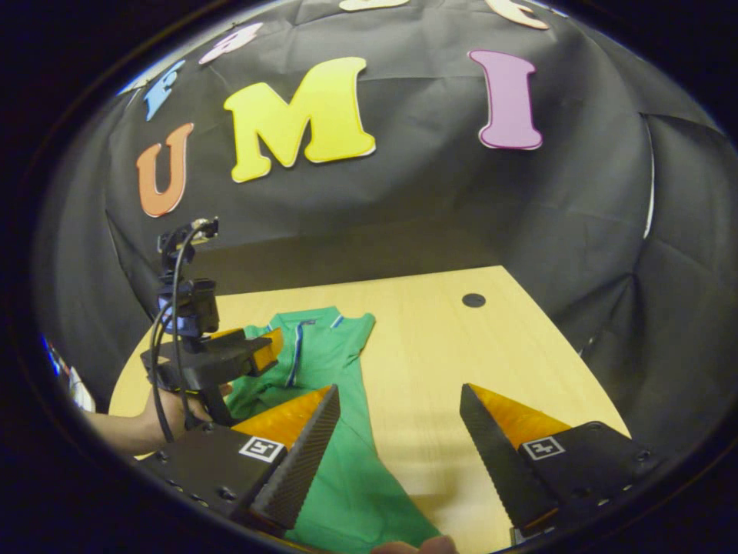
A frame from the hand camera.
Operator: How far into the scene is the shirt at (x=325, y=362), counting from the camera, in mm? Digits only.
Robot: 410
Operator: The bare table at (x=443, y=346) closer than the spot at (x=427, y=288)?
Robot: Yes
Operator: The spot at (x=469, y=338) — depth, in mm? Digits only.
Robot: 418
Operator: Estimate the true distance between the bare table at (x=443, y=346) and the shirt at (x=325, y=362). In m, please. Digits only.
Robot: 0.216
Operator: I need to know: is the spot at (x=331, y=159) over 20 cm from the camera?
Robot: Yes
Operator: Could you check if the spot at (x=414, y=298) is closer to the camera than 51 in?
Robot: Yes
